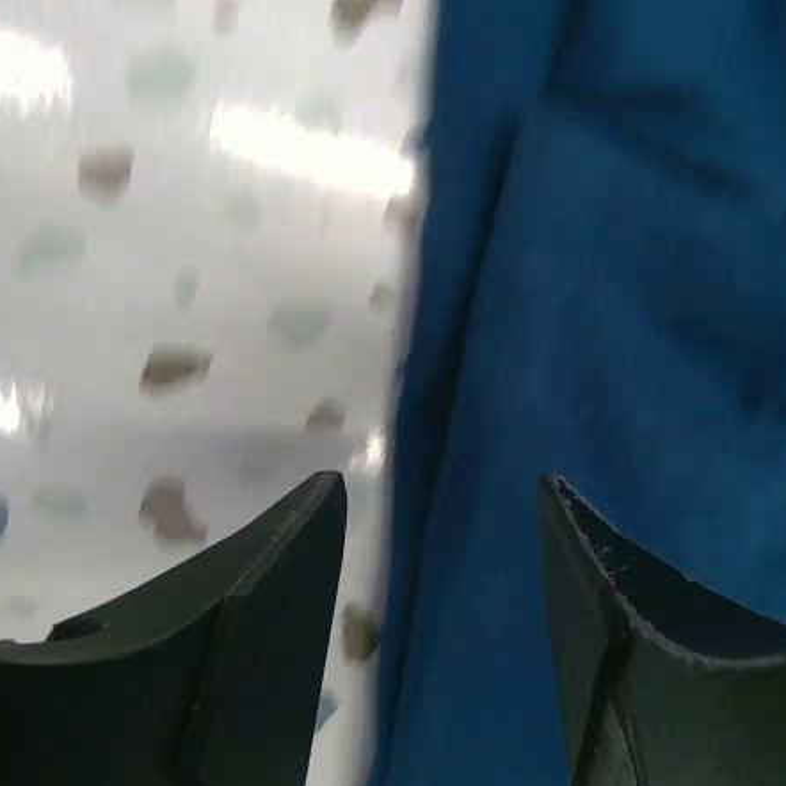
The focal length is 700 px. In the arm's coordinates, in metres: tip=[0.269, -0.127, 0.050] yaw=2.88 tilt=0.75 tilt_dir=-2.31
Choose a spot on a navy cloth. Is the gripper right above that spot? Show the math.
Navy cloth: at (701, 288)
Spot straight below the gripper: (384, 438)
Offset right in the image ≈ 0.091 m
Offset up in the image ≈ 0.039 m
Image right, in the arm's axes = (cos(yaw), sin(yaw)) = (cos(2.88), sin(2.88)) = (-0.966, 0.259)
Image up, in the arm's axes = (-sin(yaw), cos(yaw)) = (-0.259, -0.966)
Move = offset right × image right + offset up × image up = 0.091 × (-0.966, 0.259) + 0.039 × (-0.259, -0.966) = (-0.098, -0.014) m
New position = tip + move = (0.269, -0.127) + (-0.098, -0.014) = (0.171, -0.141) m
Length of the move = √((-0.098)² + (-0.014)²) = 0.099 m
Lined up (within 0.02 m)? 0.099 ≥ 0.02, so no
